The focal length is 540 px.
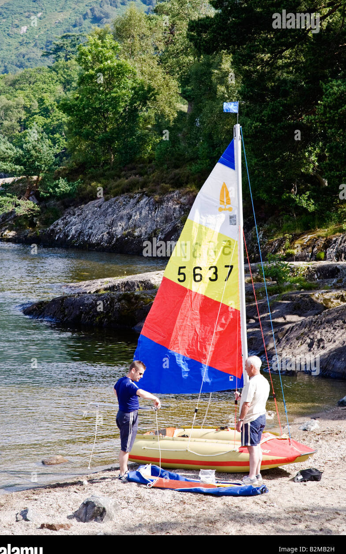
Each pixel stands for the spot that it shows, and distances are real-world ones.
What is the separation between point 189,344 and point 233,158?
373cm

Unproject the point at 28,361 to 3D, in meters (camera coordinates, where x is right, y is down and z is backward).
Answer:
(-5.30, 3.10, -19.89)

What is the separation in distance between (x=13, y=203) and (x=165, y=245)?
2131cm

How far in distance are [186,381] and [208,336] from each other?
0.99 meters

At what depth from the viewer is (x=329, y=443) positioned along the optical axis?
1196cm

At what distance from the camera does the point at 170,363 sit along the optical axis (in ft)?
35.5

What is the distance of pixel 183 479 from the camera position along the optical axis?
32.6 feet

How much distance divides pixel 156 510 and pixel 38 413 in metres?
6.98

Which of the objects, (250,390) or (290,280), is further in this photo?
(290,280)

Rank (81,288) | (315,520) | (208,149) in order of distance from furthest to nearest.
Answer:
(208,149) > (81,288) > (315,520)

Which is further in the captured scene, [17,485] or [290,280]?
[290,280]

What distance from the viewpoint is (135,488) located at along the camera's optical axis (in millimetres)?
9746

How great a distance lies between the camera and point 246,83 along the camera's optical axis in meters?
25.3

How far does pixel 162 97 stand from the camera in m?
59.7

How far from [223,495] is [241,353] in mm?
2662

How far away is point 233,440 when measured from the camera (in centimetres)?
1092

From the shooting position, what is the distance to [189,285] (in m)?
10.8

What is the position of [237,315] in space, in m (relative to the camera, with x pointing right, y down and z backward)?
(1.27, 0.76, -10.75)

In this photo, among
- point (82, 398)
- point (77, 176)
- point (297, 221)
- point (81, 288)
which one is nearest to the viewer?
point (82, 398)

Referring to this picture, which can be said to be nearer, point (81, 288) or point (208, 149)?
point (81, 288)

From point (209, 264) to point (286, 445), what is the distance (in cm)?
383

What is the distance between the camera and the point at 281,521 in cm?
804

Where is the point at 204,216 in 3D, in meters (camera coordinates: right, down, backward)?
(0.62, -1.19, -10.73)
